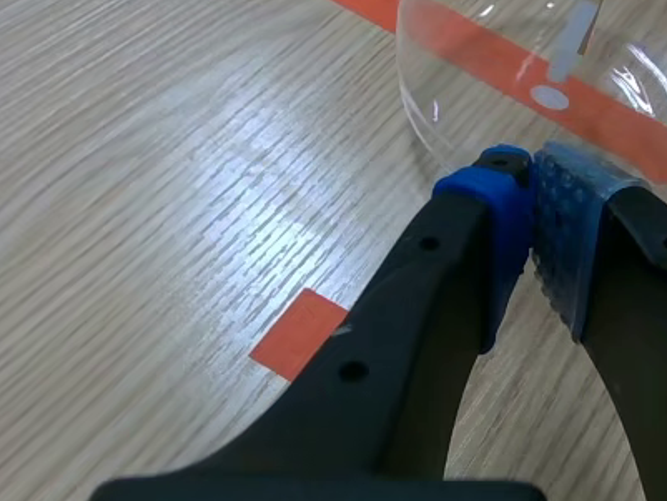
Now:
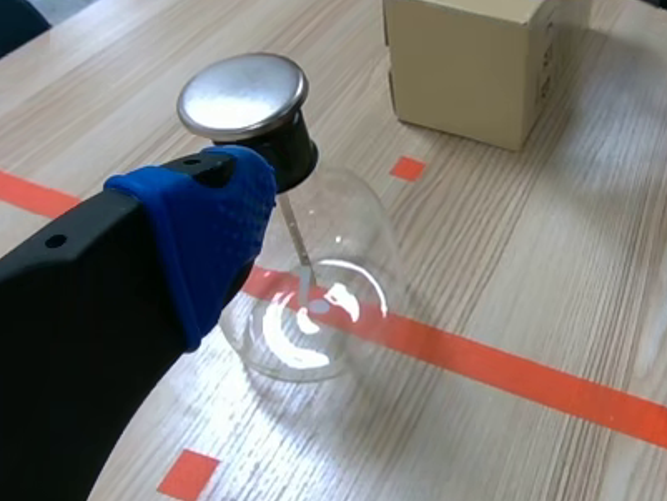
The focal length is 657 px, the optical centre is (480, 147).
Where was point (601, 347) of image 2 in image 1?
out of view
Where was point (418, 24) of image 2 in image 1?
out of view
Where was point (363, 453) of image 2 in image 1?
hidden
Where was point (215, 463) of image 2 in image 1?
hidden
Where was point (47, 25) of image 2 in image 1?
out of view
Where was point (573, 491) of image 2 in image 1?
out of view
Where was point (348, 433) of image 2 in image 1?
hidden
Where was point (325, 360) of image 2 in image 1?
hidden
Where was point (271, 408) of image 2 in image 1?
hidden
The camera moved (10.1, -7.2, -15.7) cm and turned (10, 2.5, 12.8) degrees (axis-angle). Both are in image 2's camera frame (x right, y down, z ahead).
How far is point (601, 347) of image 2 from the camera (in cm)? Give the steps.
Same point in image 1: out of view, so can't triangulate
Depth by eye ≈ 33.8 cm
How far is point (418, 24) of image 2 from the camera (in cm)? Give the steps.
Same point in image 1: out of view, so can't triangulate
Depth by eye ≈ 41.4 cm
